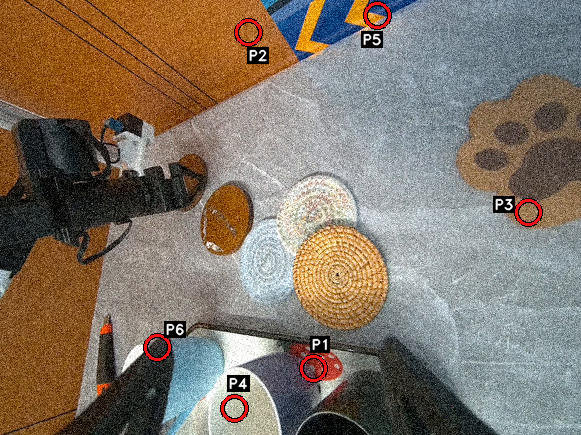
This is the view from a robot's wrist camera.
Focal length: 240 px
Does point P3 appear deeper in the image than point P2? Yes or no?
no

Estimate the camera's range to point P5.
approx. 34.5 centimeters

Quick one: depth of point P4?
approx. 25.6 centimeters

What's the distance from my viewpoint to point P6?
approx. 8.5 centimeters

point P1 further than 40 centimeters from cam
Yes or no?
no

